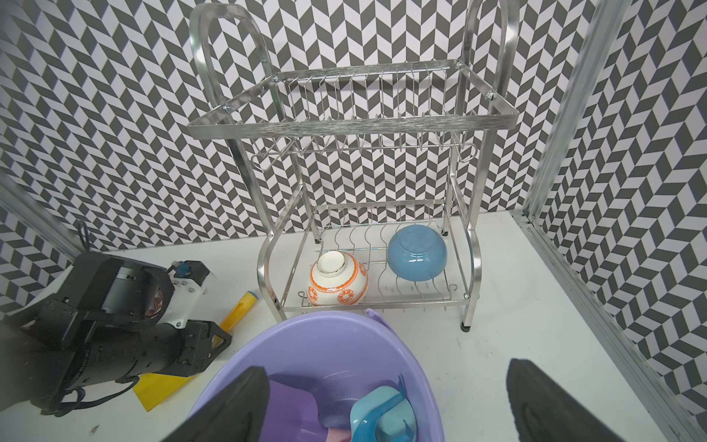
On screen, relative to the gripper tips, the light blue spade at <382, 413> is lower.
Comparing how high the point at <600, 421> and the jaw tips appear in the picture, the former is lower.
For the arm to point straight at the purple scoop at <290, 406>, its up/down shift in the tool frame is 191 mm down.
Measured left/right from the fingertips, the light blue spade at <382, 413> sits 7 mm right.
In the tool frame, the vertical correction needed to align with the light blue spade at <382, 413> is 182 mm down.
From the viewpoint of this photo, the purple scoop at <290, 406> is 269 mm away.
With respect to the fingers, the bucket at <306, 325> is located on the left.
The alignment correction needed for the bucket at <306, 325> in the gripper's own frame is 73 mm left and 115 mm down.
